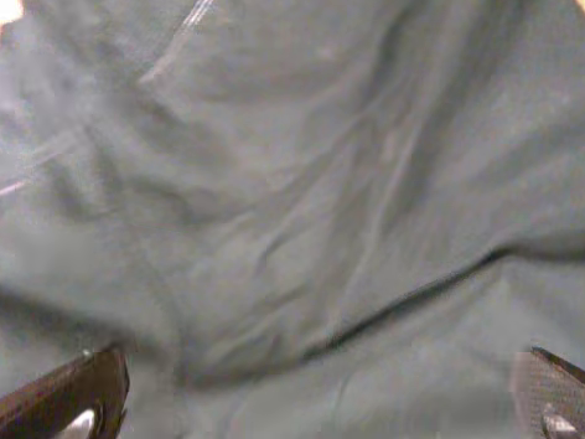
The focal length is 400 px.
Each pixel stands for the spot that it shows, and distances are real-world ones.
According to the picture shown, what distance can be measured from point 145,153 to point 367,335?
7.01 inches

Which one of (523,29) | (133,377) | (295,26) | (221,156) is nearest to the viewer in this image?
(523,29)

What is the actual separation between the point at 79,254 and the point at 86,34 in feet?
0.492

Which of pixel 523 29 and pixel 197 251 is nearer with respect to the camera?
pixel 523 29

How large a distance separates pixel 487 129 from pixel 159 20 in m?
0.202

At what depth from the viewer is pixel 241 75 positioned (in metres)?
0.233

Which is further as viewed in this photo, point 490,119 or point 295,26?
point 295,26

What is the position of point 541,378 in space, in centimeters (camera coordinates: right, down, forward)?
(5.2, 3.4, 8.0)

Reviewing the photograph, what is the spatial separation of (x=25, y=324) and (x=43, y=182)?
0.114 metres

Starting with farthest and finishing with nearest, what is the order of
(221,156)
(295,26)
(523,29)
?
(221,156)
(295,26)
(523,29)

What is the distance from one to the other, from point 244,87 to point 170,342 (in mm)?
172

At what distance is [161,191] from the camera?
264 mm

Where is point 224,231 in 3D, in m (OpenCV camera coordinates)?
(-0.040, 0.007, 0.248)

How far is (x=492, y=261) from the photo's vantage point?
189mm

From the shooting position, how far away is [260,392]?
0.251 metres

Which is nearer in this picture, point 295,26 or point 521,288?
point 521,288

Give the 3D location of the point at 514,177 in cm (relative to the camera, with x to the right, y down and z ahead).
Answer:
(10.5, -2.0, 18.1)

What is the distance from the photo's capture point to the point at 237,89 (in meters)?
0.235

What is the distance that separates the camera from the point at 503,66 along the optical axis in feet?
0.583

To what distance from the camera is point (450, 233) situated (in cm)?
19.5

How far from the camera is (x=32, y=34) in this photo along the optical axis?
0.294 metres

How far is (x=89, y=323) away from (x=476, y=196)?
0.275 m

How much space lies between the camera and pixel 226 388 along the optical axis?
10.26 inches
